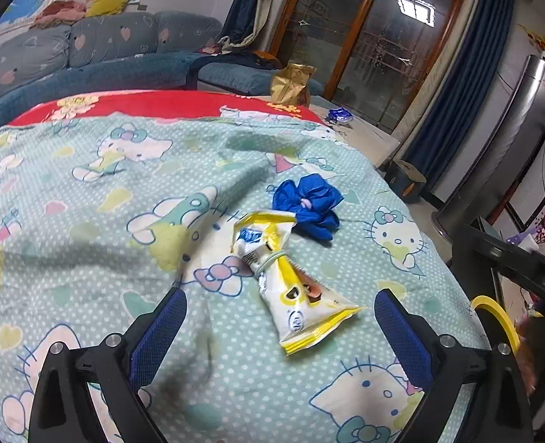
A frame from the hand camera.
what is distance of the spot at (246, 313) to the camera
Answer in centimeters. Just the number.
15.3
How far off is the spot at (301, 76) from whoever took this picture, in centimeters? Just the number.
82.4
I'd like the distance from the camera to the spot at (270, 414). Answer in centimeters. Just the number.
10.4
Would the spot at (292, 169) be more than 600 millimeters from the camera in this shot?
nope
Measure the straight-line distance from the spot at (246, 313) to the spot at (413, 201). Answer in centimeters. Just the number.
195.1
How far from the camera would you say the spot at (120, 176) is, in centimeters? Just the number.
19.0
